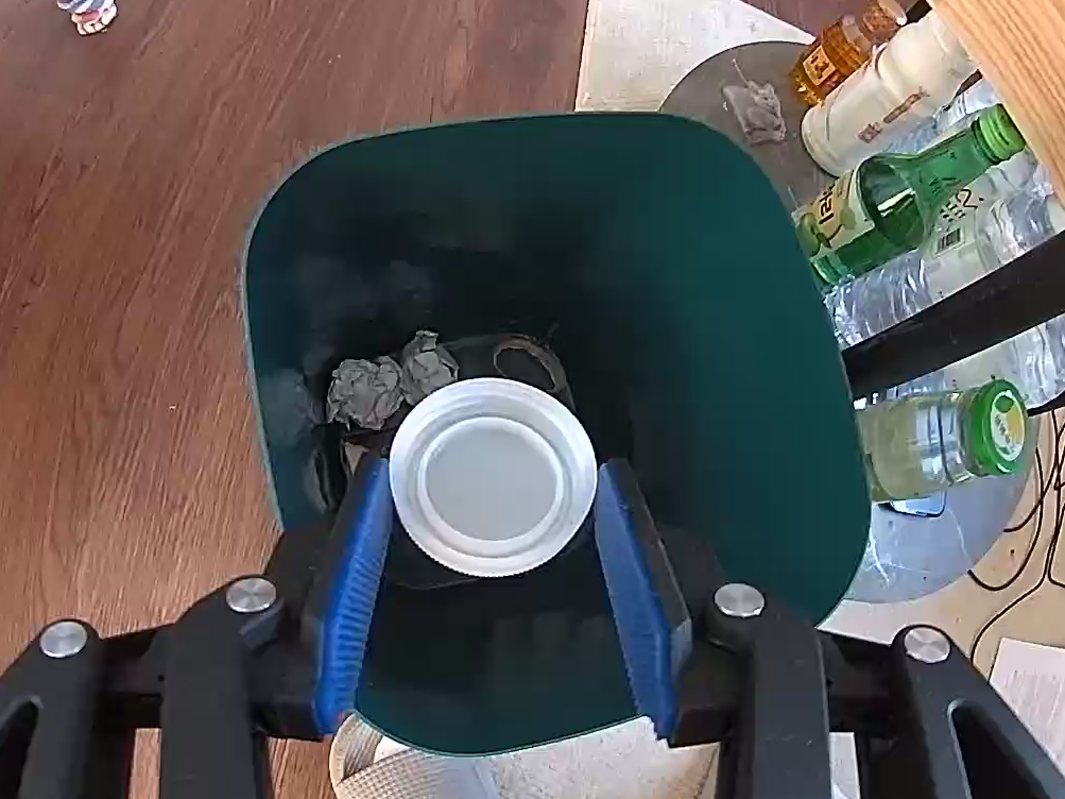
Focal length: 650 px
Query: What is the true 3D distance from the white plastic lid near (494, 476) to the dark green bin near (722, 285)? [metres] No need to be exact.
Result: 0.21 metres
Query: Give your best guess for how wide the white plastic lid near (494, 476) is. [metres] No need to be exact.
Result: 0.04 metres
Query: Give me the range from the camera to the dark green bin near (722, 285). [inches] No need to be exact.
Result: 12 inches
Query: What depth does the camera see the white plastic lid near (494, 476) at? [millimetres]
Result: 125 millimetres
